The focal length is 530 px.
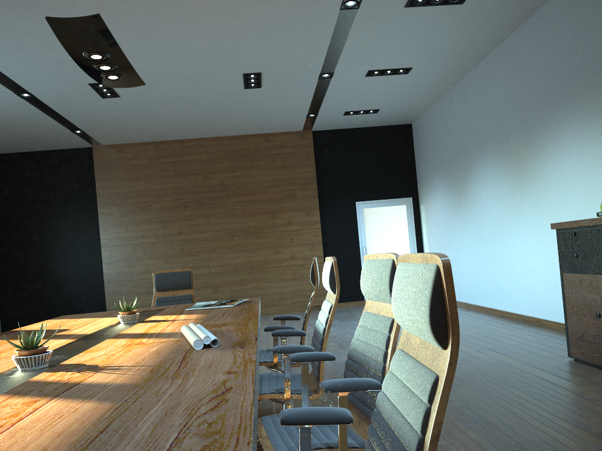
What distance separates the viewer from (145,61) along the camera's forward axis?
664 centimetres

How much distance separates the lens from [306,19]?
19.3 ft

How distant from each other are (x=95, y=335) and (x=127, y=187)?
26.6 feet

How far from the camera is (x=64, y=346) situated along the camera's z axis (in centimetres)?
266

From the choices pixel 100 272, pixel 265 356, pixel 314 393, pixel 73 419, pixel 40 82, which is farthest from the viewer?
pixel 100 272

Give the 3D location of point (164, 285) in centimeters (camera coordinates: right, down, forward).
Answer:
(-136, 59, 523)

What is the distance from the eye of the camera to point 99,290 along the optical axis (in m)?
10.6

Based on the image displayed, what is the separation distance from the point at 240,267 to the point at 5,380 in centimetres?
887

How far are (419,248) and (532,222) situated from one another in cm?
455

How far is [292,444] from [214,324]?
1.16 metres

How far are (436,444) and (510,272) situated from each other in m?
6.78

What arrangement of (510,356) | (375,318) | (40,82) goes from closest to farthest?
1. (375,318)
2. (510,356)
3. (40,82)

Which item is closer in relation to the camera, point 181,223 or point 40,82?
point 40,82

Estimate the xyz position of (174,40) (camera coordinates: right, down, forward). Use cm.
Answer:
(-144, -210, 612)

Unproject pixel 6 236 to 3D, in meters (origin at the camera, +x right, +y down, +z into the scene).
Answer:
(-5.86, 0.23, 10.52)

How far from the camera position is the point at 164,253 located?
1063 centimetres

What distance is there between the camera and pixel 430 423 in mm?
1074

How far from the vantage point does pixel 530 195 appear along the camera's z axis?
21.7 feet

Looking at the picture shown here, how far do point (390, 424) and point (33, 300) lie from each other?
35.4 feet

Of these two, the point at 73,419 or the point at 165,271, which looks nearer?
the point at 73,419

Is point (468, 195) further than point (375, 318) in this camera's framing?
Yes

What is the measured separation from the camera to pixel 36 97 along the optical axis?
758cm

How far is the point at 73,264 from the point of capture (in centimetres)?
1058
